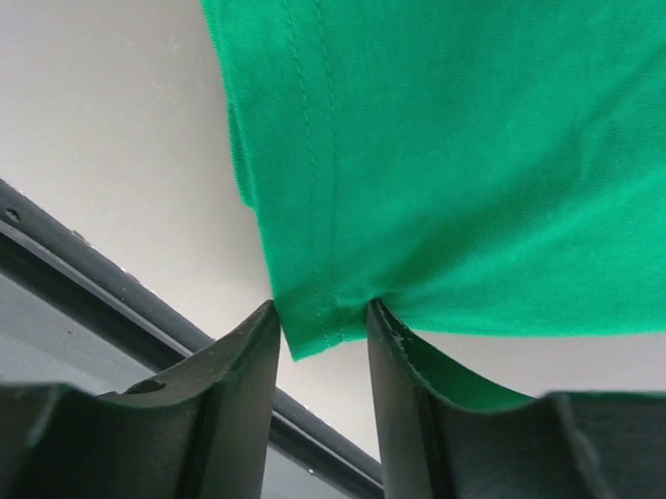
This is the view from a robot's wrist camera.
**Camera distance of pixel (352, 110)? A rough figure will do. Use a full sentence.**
From the lens, pixel (352, 110) is about 10 centimeters away.

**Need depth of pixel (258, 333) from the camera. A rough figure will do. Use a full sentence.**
Relative to the camera, pixel (258, 333) sits at a depth of 11 centimeters.

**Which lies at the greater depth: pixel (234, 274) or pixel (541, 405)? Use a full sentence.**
Of the pair pixel (234, 274) and pixel (541, 405), the one farther out is pixel (234, 274).

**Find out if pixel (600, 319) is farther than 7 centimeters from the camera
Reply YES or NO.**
YES

